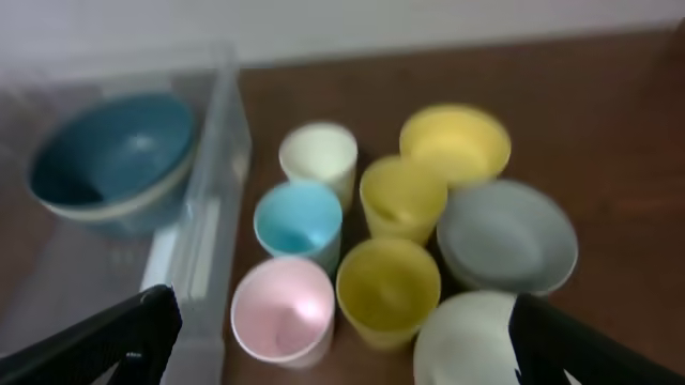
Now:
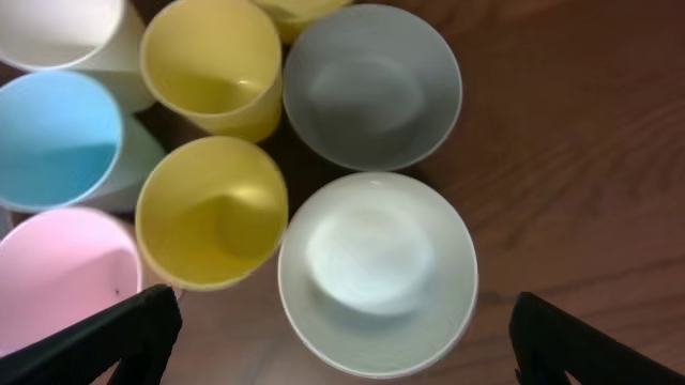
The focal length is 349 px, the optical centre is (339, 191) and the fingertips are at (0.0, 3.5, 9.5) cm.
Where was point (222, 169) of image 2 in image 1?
[405, 257]
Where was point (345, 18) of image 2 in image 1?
[491, 192]
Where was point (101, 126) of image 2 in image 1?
[329, 219]
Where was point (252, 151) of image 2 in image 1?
[423, 252]
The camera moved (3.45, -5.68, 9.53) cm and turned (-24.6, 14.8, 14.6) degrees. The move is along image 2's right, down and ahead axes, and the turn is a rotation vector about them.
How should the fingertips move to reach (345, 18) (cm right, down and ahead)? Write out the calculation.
In image 1: (491, 192)
Lens distortion: small
With the camera's turn undone = (491, 192) rotated by (24.6, -14.8, -14.6) degrees = (379, 9)
Parallax in x = 379 - 345 = 34 px
Pixels from centre = 379 - 339 = 40 px
Depth = (focal length * move right - pixels from centre * move ahead) / parallax = (349 * 3.45 - 40 * 9.53) / 34 = (1204.05 - 381.2) / 34 = 822.85 / 34 = 24.2 cm
Right of the camera = (x - centre x) * depth / focal length = (345 - 339) * 24.2 / 349 = 0.4 cm
Down from the camera = (y - centre y) * depth / focal length = (18 - 191) * 24.2 / 349 = -12.0 cm
From the fingertips = (right, down, depth) - fingertips = (0.4, -12.0, 24.2) - (0.0, 3.5, 9.5) = (0.4, -15.5, 14.7) cm
Between the fingers? no
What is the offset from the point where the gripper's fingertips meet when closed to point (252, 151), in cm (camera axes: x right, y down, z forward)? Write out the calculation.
In image 1: (423, 252)
Lens distortion: small
With the camera's turn undone = (423, 252) rotated by (24.6, -14.8, -14.6) degrees = (325, 89)
Parallax in x = 325 - 252 = 73 px
Pixels from centre = 325 - 339 = -14 px
Depth = (focal length * move right - pixels from centre * move ahead) / parallax = (349 * 3.45 - (-14) * 9.53) / 73 = (1204.05 - (-133.42)) / 73 = 1337.47 / 73 = 18.3 cm
Right of the camera = (x - centre x) * depth / focal length = (252 - 339) * 18.3 / 349 = -4.6 cm
Down from the camera = (y - centre y) * depth / focal length = (151 - 191) * 18.3 / 349 = -2.1 cm
From the fingertips = (right, down, depth) - fingertips = (-4.6, -2.1, 18.3) - (0.0, 3.5, 9.5) = (-4.6, -5.6, 8.8) cm
Between the fingers? no
